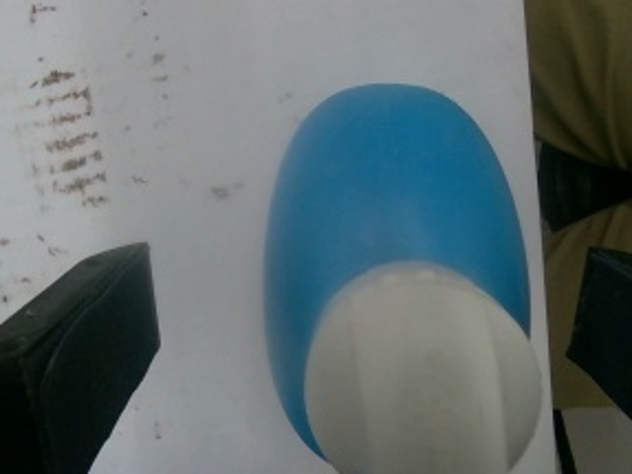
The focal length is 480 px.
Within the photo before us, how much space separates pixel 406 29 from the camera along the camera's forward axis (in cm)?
23.6

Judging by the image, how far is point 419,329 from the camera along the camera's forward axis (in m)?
0.062

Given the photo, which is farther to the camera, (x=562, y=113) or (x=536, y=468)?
(x=562, y=113)

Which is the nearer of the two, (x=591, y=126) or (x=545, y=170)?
(x=591, y=126)

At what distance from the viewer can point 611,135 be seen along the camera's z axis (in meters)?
0.389

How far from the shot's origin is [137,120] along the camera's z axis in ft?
0.813

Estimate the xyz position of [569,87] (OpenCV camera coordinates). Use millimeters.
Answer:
(195, -115, 364)

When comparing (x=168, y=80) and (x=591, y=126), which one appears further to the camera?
(x=591, y=126)

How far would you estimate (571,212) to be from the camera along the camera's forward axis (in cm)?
48.4

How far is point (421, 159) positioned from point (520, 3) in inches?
7.69

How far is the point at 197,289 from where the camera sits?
0.259 meters

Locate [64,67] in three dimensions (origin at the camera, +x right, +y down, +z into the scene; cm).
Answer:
(-13.0, -8.8, 24.5)

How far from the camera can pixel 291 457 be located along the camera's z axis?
27.1cm

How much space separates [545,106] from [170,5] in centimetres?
29.7

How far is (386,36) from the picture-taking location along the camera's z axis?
237mm

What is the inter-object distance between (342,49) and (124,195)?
0.448ft

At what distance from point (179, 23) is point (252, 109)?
0.056 meters

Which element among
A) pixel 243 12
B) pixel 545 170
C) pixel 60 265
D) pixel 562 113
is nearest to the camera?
pixel 243 12

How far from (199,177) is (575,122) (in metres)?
0.310

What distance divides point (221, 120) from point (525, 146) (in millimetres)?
156

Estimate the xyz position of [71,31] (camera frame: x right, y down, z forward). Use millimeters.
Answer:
(-126, -105, 243)

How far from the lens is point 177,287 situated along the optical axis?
26.0cm

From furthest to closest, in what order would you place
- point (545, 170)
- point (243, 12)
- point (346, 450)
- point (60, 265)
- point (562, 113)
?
point (545, 170), point (562, 113), point (60, 265), point (243, 12), point (346, 450)
